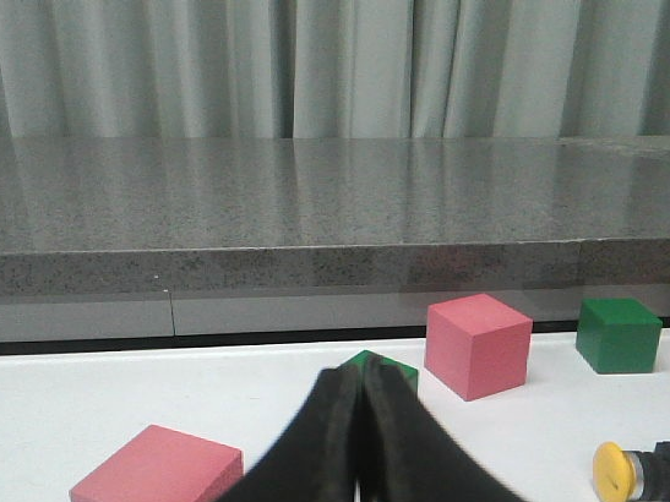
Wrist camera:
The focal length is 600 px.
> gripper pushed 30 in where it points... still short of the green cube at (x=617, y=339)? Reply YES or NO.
NO
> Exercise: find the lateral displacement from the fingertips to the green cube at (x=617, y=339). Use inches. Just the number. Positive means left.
-8.5
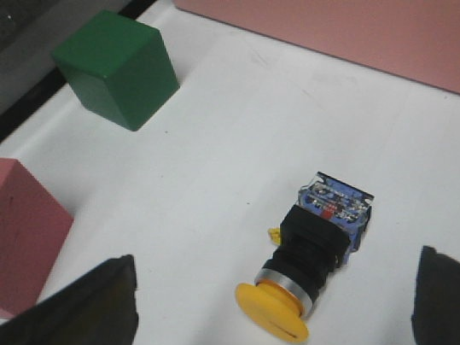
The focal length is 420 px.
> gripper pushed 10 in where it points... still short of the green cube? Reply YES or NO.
NO
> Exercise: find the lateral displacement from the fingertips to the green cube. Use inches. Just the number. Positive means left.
3.4
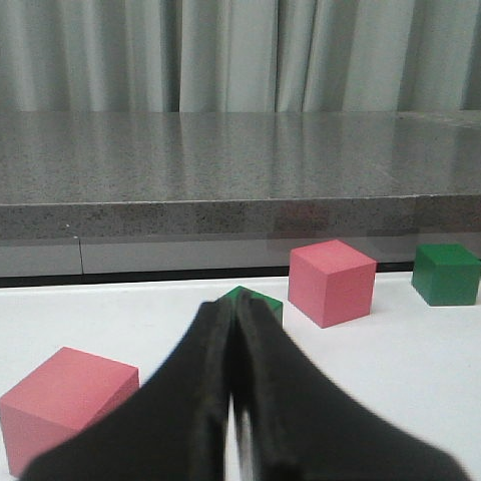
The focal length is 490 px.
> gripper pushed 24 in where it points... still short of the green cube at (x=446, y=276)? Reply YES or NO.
NO
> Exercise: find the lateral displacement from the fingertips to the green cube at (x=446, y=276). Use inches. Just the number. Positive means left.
-8.6
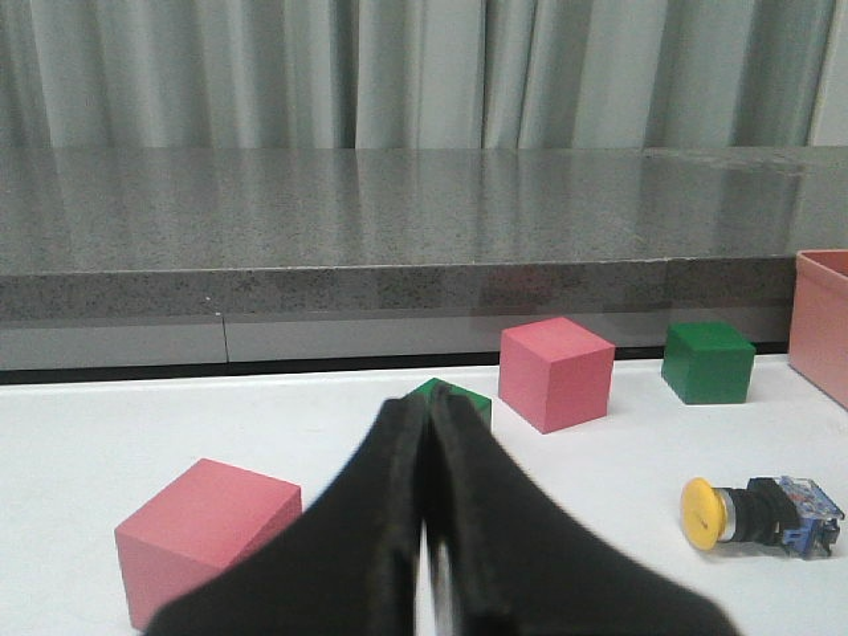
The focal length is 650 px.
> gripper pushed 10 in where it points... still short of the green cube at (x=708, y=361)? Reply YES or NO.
YES
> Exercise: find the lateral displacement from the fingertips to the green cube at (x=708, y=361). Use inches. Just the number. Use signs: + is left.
-8.6
